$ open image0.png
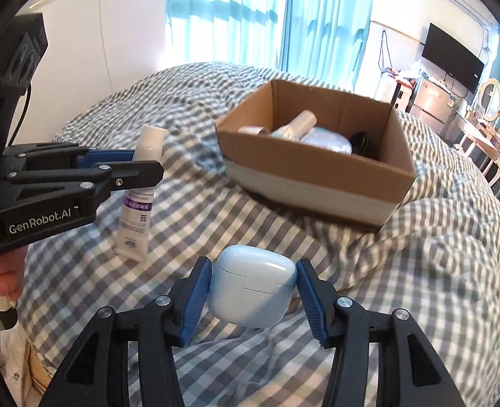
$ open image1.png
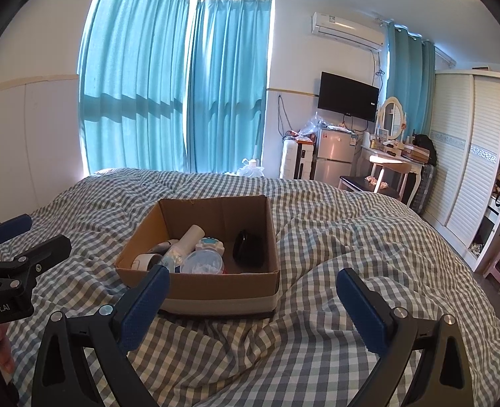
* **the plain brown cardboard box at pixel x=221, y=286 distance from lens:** 0.22 m
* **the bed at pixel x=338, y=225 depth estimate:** 0.44 m
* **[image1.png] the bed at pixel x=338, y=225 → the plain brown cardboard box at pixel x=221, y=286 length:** 0.32 m
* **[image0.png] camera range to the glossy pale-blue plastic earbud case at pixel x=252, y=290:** 0.10 m
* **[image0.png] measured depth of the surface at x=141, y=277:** 0.16 m
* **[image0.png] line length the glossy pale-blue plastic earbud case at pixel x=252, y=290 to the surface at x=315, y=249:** 0.11 m
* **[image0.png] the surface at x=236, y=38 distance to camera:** 1.15 m
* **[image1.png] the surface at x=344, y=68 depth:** 1.77 m
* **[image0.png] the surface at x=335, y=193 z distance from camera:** 0.20 m
